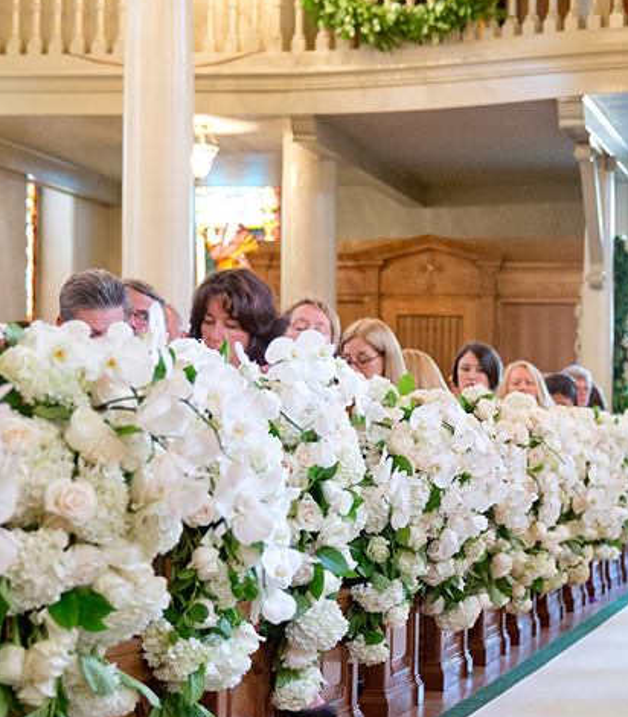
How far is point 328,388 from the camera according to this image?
17.0 feet

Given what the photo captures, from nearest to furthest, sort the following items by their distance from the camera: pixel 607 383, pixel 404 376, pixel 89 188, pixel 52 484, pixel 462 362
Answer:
1. pixel 52 484
2. pixel 404 376
3. pixel 462 362
4. pixel 607 383
5. pixel 89 188

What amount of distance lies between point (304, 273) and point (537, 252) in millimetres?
3291

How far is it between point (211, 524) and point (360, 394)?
1350 mm

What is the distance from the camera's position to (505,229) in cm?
1947

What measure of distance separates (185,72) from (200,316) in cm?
492

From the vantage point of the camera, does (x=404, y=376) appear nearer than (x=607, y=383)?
Yes

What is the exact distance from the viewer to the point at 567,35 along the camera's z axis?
14.4m

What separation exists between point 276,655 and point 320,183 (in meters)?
10.7

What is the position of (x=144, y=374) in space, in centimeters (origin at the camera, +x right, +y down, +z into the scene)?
(-34, 3, 374)

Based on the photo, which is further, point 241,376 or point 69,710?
point 241,376

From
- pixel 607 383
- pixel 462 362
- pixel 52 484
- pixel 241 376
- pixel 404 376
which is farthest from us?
pixel 607 383

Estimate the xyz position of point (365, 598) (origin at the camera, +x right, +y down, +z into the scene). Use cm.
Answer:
(17, 78, 598)

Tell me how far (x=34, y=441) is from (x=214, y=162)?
48.1 ft

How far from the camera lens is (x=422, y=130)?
645 inches

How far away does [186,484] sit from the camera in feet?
12.3

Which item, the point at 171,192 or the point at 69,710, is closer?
the point at 69,710

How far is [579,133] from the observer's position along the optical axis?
48.3 ft

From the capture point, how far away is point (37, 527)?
364cm

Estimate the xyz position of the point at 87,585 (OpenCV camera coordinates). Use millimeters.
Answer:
(-443, 443, 3623)

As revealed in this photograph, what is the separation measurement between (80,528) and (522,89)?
11.5 metres

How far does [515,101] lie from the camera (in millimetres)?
14717

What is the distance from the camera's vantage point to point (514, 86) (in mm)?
14677
